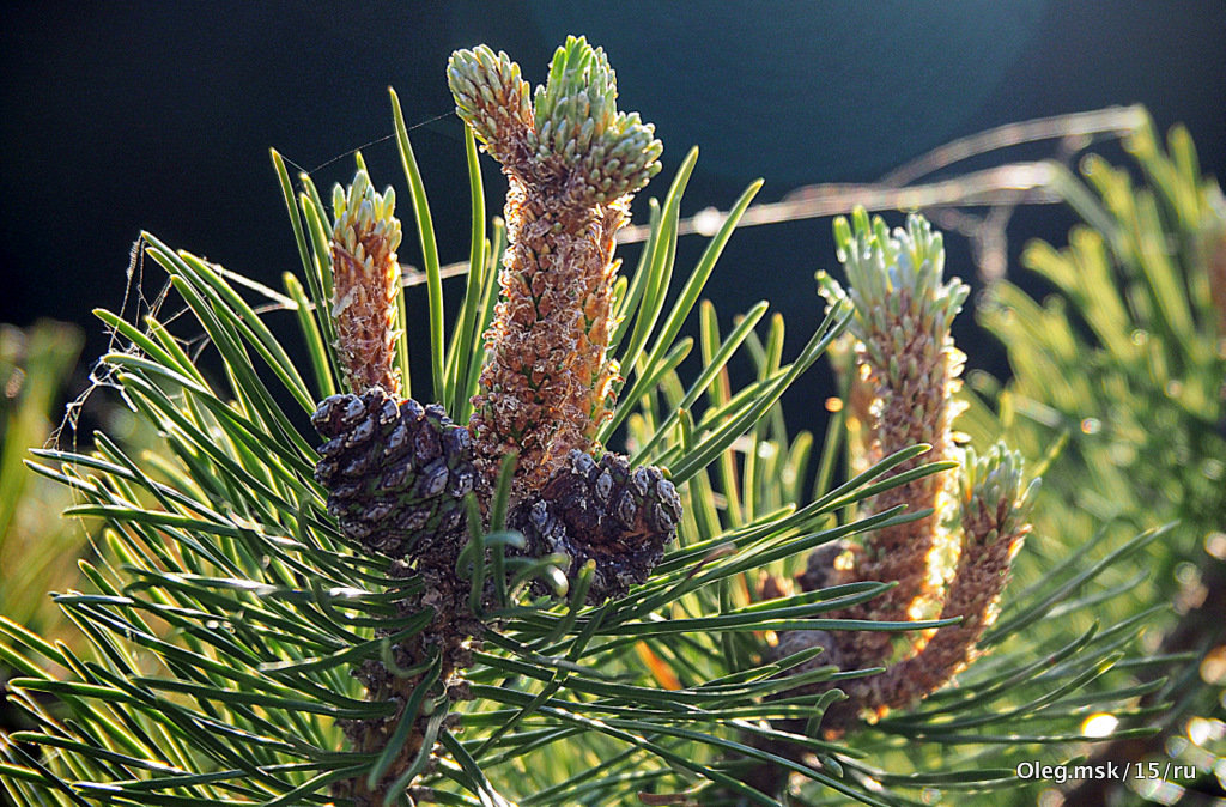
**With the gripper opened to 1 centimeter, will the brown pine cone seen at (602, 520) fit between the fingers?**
no

